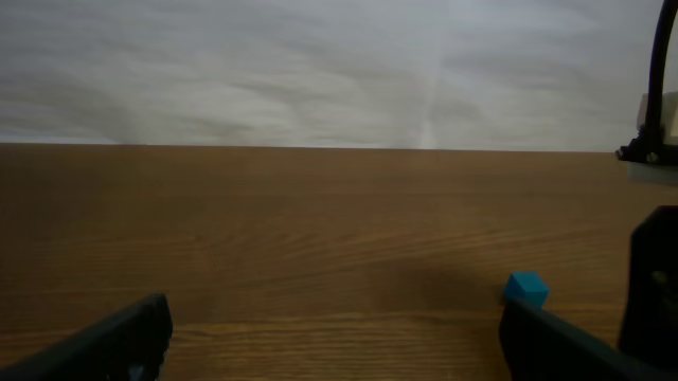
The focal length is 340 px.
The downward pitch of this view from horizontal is 30°.
